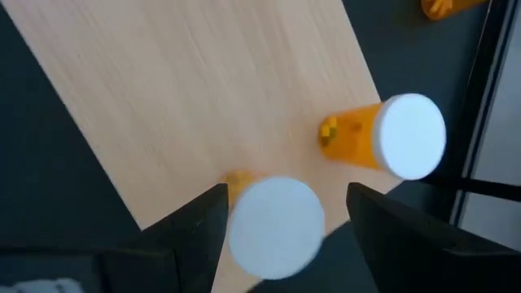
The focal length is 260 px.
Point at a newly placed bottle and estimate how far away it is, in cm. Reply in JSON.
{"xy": [275, 223], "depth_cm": 11.2}
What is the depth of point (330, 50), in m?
0.194
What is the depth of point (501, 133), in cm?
30.0
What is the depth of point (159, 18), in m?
0.157
